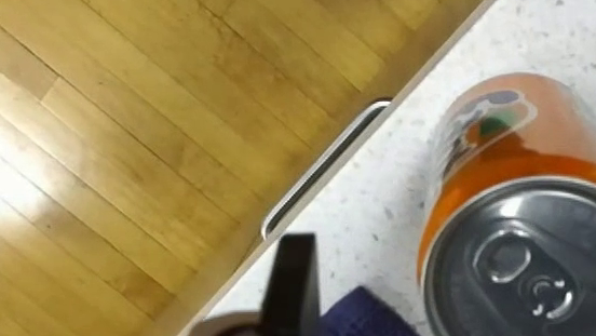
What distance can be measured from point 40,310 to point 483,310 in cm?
127.3

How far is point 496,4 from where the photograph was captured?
0.256m

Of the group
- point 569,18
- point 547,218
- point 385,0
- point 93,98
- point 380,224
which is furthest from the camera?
point 93,98

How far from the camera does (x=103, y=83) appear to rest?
1189mm

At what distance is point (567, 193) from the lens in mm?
162

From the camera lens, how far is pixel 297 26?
1098mm

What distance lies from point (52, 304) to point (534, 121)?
4.093ft

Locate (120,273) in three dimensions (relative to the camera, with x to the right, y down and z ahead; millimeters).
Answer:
(-278, 168, 1289)

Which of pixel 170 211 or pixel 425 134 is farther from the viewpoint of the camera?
pixel 170 211

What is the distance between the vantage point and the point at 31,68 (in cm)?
120.4

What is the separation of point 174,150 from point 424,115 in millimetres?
956

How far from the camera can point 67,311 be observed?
133.3cm

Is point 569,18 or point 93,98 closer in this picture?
point 569,18

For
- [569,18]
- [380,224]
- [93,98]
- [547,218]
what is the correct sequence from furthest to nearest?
[93,98] → [380,224] → [569,18] → [547,218]

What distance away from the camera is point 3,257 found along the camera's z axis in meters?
1.322

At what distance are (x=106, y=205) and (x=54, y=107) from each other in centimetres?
16.5

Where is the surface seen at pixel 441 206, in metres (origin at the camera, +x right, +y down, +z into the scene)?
(0.032, 0.009, 0.176)

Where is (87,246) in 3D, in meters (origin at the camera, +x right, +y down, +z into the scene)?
(-0.326, 0.124, 1.284)

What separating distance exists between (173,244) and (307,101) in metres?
0.321

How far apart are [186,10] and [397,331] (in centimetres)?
90.4

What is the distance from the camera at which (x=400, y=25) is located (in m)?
1.066

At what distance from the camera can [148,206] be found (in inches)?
48.79

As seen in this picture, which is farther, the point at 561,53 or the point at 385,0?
the point at 385,0
